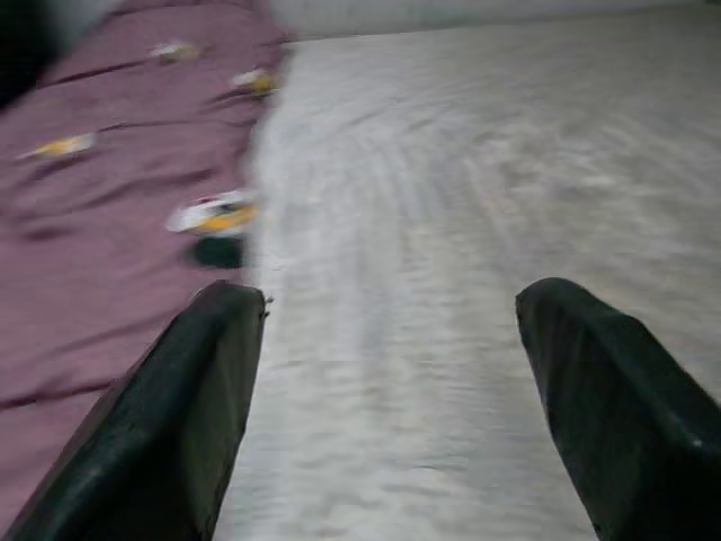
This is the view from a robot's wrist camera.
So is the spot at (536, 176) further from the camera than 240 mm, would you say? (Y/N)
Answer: Y
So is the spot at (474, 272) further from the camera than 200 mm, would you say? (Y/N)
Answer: Y
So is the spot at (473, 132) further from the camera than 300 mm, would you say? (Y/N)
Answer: Y
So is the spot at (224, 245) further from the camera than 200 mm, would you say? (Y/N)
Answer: Y
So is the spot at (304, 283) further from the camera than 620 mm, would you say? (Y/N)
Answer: N
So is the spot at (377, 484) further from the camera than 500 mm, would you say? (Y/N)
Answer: N
